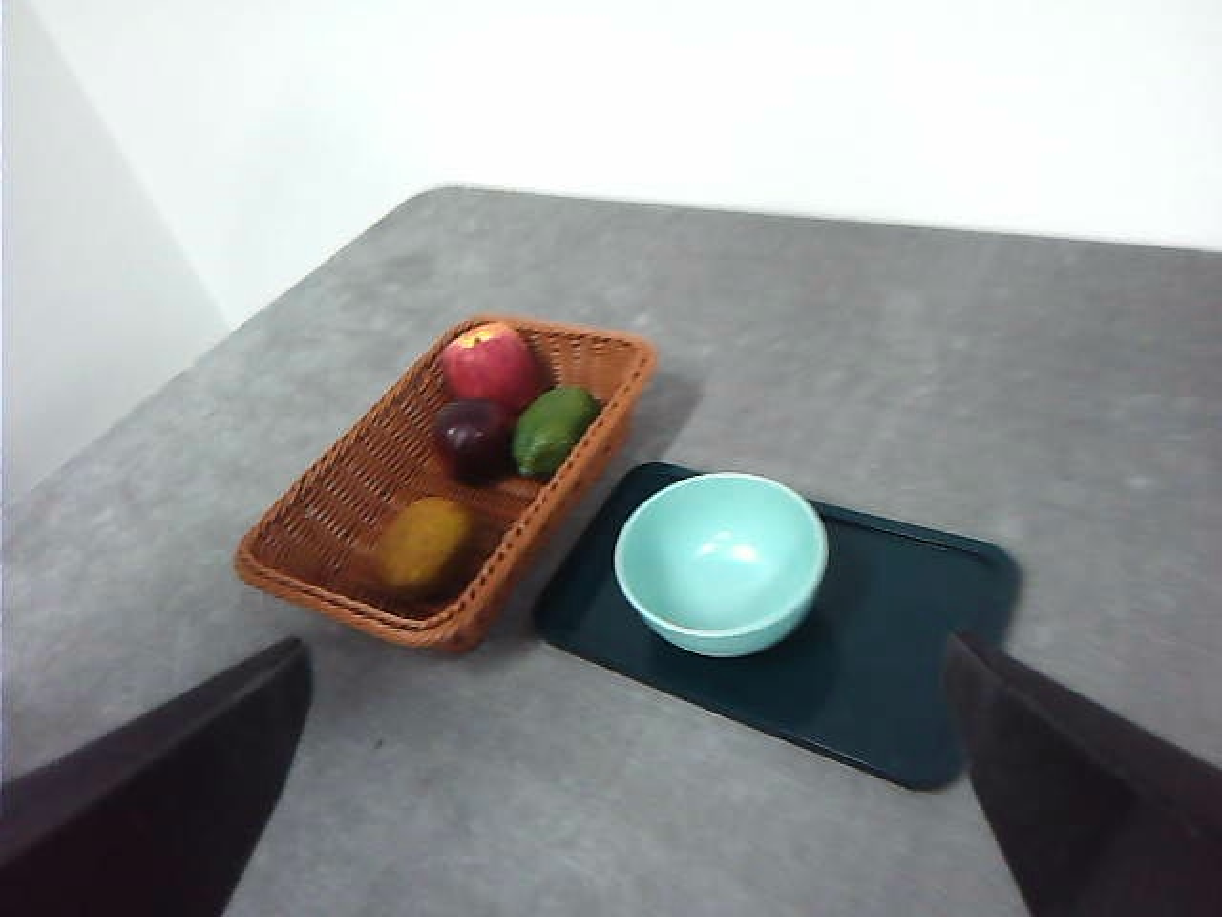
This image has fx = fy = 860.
Input: Need to know how long the green fruit near column 562, row 411 is before moving on. Give it in metres. Leave out the unit.
Output: 0.073
Input: Ignore everything else; how wide is the dark purple fruit near column 472, row 430? Give it in metres. Leave out the unit.
Output: 0.054
Input: is the red apple near column 489, row 363 thinner than 0.03 meters across
Return a boolean.
Output: false
Input: Find the true width of the green fruit near column 562, row 411. Give it in metres. Leave out the unit.
Output: 0.044
Input: Checking: how far is the red apple near column 489, row 363 from my camera right now? Give it in metres. Leave out the unit.
Output: 0.644
Input: Find the distance between the tray near column 308, row 553 and the red apple near column 489, row 363. Give it in metres. Leave out the unit.
Output: 0.186
